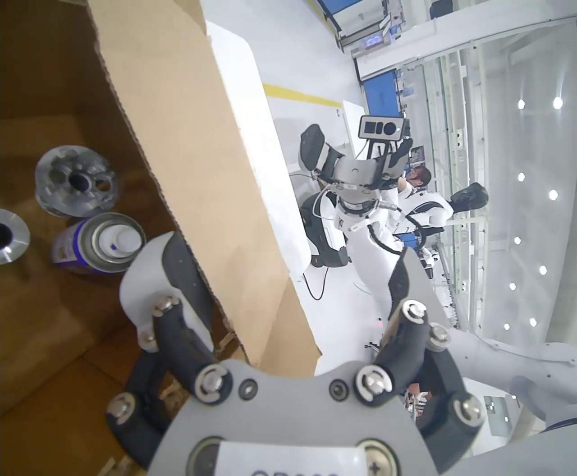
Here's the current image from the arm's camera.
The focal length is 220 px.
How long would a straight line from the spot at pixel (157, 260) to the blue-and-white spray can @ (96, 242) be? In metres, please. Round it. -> ~0.09 metres
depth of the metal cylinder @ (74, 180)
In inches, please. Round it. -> About 6 inches.
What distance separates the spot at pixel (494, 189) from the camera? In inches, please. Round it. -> The spot at pixel (494, 189) sits about 250 inches away.
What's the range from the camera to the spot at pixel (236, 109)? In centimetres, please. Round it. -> 43 centimetres, roughly.
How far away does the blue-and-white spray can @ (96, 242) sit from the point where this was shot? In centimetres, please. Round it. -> 13 centimetres from the camera.
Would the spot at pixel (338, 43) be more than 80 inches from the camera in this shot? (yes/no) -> Yes.
